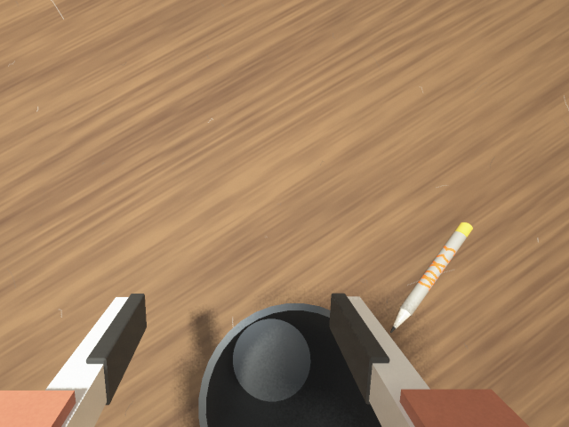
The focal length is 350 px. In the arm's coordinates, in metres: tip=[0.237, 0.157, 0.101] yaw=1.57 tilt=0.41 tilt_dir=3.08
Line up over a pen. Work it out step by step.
Pen: at (432, 273)
Spot straight below the gripper: (233, 297)
Gap right in the picture: about 0.134 m
Gap up in the picture: about 0.016 m
Picture right, in the arm's axes = (cos(yaw), sin(yaw)) = (cos(1.57), sin(1.57)) = (0.001, 1.000)
Picture up, in the arm's axes = (-sin(yaw), cos(yaw)) = (-1.000, 0.001)
Move = gap right * picture right + gap up * picture up = 0.134 * (0.001, 1.000) + 0.016 * (-1.000, 0.001) = (-0.016, 0.134) m
Goal = tip + move = (0.237, 0.157) + (-0.016, 0.134) = (0.221, 0.291) m
Length of the move = sqrt((-0.016)^2 + 0.134^2) = 0.135 m
Lined up before the move (within 0.02 m)? 0.135 >= 0.02, so no
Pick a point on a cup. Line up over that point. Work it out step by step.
Cup: at (282, 374)
Spot straight below the gripper: (233, 297)
Gap right in the picture: about 0.031 m
Gap up in the picture: about -0.049 m
Picture right, in the arm's axes = (cos(yaw), sin(yaw)) = (cos(1.57), sin(1.57)) = (0.001, 1.000)
Picture up, in the arm's axes = (-sin(yaw), cos(yaw)) = (-1.000, 0.001)
Move = gap right * picture right + gap up * picture up = 0.031 * (0.001, 1.000) + (-0.049) * (-1.000, 0.001) = (0.049, 0.031) m
Goal = tip + move = (0.237, 0.157) + (0.049, 0.031) = (0.286, 0.188) m
Length of the move = sqrt(0.049^2 + 0.031^2) = 0.058 m
Lined up before the move (within 0.02 m)? 0.058 >= 0.02, so no
